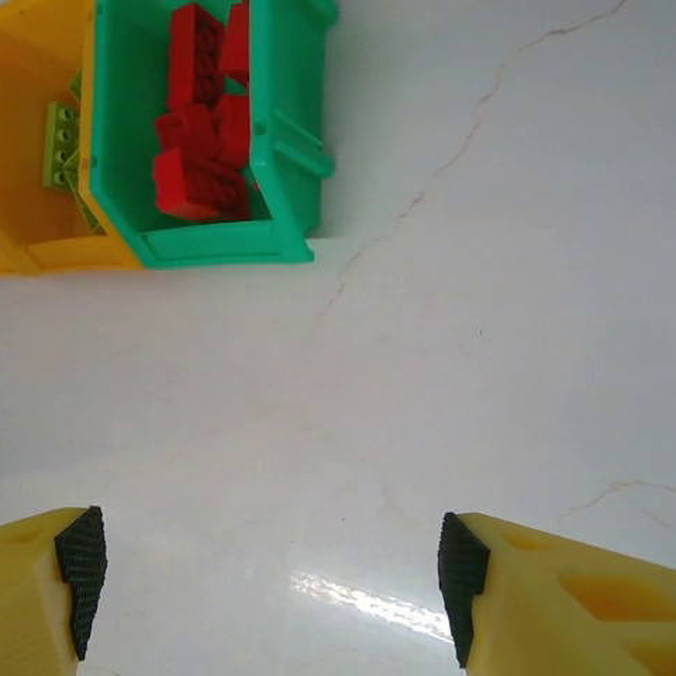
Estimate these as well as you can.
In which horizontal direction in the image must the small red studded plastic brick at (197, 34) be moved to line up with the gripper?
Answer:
right
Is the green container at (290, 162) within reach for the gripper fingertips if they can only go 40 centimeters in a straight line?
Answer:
yep
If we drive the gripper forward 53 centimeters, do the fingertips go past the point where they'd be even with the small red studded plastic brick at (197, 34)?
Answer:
yep
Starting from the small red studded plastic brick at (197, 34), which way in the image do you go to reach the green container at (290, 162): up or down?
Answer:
down
